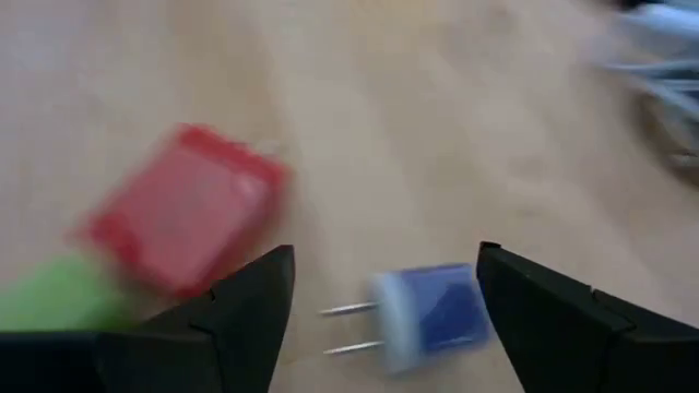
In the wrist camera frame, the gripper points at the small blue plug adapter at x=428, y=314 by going down.
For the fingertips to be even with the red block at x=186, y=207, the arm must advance 0.013 meters.
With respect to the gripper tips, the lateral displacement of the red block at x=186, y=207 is 0.066 meters to the left.
